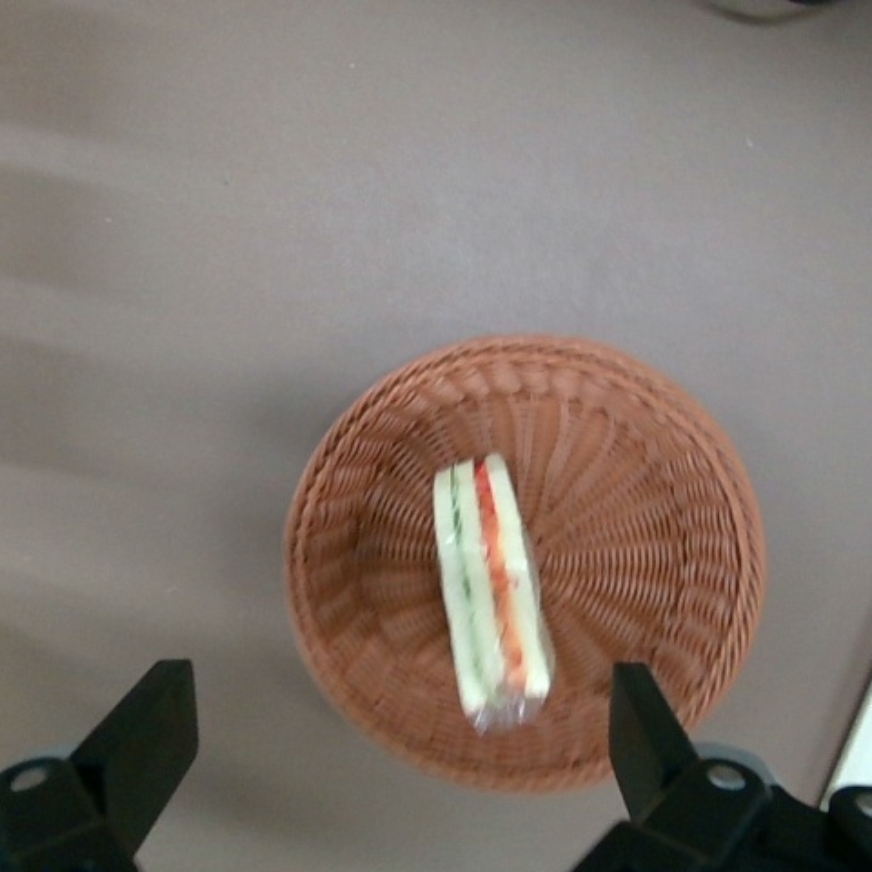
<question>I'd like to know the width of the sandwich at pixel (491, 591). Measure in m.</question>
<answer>0.053 m</answer>
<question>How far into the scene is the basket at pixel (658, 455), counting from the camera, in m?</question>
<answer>0.450 m</answer>
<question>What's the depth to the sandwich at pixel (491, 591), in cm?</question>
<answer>39.3 cm</answer>
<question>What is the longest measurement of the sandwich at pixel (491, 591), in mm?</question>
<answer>158 mm</answer>
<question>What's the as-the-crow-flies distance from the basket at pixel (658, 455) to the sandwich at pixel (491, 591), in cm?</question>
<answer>14.4 cm</answer>
